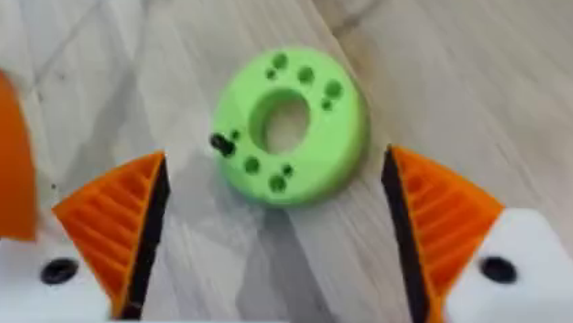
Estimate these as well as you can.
**What would you say the width of the lime-green disc is (meters)?**
0.087m

**please estimate depth for the lime-green disc
In meters, please.**
0.260m

